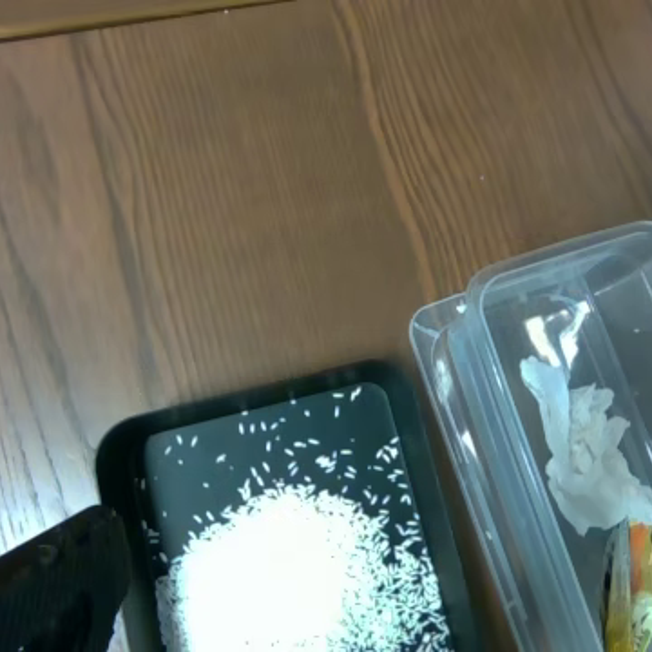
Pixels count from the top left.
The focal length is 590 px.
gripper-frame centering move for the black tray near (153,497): left: 14.3 centimeters, down: 17.8 centimeters
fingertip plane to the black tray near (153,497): 20.4 centimeters
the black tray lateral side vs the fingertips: left
